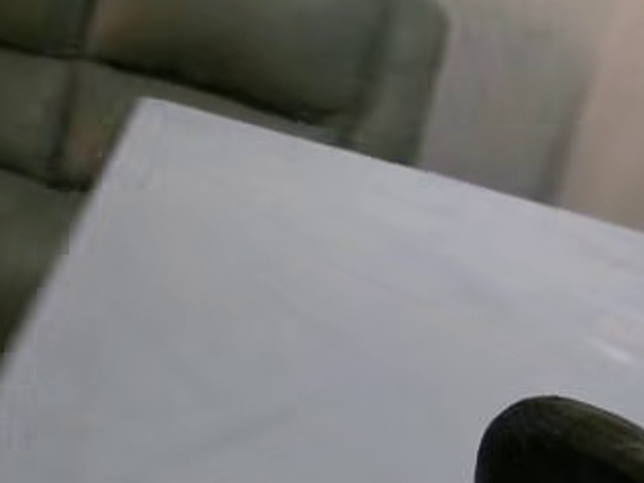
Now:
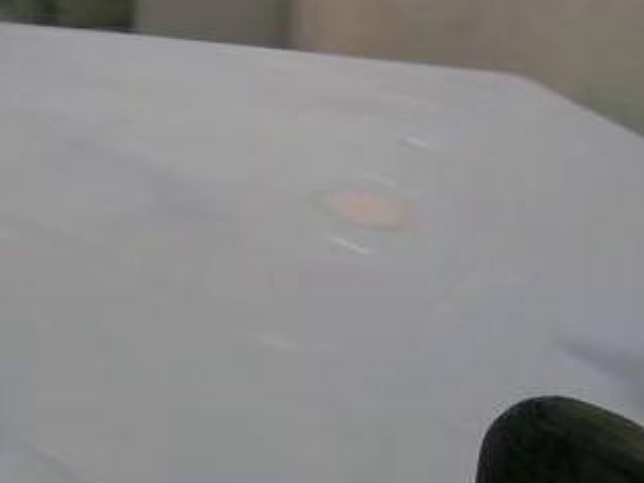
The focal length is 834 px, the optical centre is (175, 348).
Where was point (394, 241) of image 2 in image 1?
out of view
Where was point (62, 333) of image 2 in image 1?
[418, 350]
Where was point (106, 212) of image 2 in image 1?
[435, 292]
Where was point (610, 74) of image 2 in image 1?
out of view
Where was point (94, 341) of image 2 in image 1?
[439, 359]
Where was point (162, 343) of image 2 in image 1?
[482, 372]
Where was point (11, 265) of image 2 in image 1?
[379, 307]
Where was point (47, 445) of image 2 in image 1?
[421, 400]
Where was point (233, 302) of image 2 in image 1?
[527, 363]
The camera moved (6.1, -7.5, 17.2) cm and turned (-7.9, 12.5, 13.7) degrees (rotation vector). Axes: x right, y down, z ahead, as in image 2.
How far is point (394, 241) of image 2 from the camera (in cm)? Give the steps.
Same point in image 1: out of view, so can't triangulate
Depth ≈ 41.4 cm
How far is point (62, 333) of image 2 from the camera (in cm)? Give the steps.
Same point in image 1: (418, 350)
Lens distortion: small
With the camera's turn undone = (418, 350) rotated by (7.9, -12.5, -13.7) degrees = (213, 202)
Disparity in x = 213 - 62 = 151 px
Pixels from centre = 213 - 175 = 38 px
Depth = (focal length · move right - pixels from centre · move ahead) / disparity = (834 · 6.1 - 38 · 17.2) / 151 = (5087.4 - 653.6) / 151 = 4433.8 / 151 = 29.4 cm
